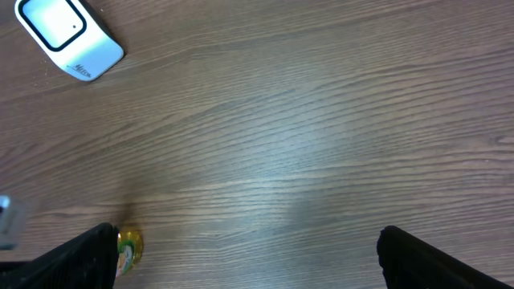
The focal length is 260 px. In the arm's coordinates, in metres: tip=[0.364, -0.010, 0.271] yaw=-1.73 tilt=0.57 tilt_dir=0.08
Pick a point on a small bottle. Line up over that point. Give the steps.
Small bottle: at (129, 237)
Going straight down, the gripper lands at: (284, 191)
Error right in the image ≈ -0.224 m
Error up in the image ≈ -0.069 m
Image right, in the arm's axes = (cos(yaw), sin(yaw)) = (cos(-1.73), sin(-1.73)) = (-0.159, -0.987)
Image up, in the arm's axes = (-sin(yaw), cos(yaw)) = (0.987, -0.159)
Move = error right × image right + error up × image up = -0.224 × (-0.159, -0.987) + (-0.069) × (0.987, -0.159) = (-0.032, 0.232) m
New position = tip + move = (0.364, -0.010) + (-0.032, 0.232) = (0.332, 0.222) m
Distance to move = √((-0.032)² + 0.232²) = 0.234 m
Lined up before moving (within 0.02 m)? 0.234 ≥ 0.02, so no
